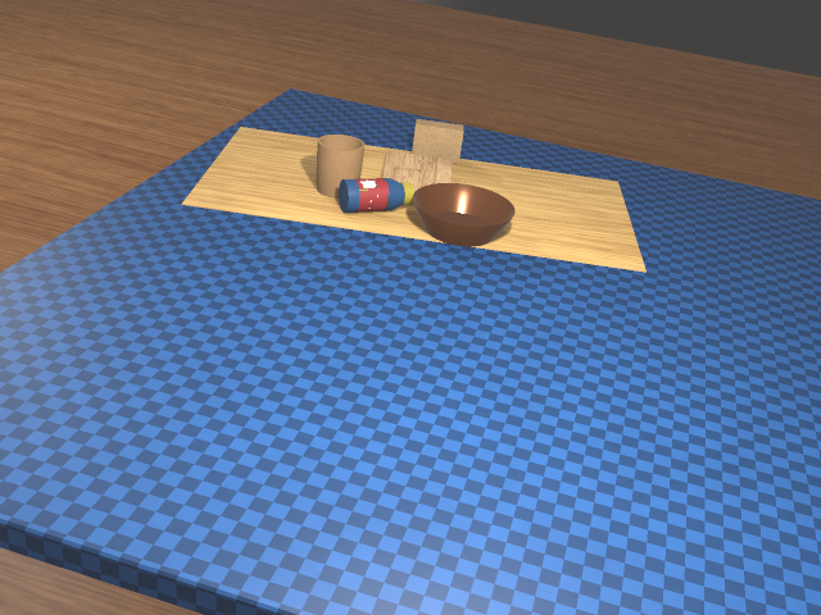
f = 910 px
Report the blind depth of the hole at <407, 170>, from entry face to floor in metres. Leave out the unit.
0.003

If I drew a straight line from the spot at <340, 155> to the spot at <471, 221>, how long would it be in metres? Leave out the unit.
0.190

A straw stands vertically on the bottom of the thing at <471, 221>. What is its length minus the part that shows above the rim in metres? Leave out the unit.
0.034

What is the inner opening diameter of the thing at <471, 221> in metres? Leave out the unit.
0.128

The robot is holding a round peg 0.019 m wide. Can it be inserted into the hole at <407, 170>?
yes

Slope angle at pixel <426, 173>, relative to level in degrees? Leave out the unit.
1

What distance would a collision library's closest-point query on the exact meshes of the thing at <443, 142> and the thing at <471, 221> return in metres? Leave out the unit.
0.175

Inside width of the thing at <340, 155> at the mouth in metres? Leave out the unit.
0.056

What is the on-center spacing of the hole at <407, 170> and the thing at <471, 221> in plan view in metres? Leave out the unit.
0.171

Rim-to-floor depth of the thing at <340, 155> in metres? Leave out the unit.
0.064

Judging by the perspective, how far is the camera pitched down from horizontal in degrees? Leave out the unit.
30

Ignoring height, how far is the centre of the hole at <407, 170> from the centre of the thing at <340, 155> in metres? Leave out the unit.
0.117

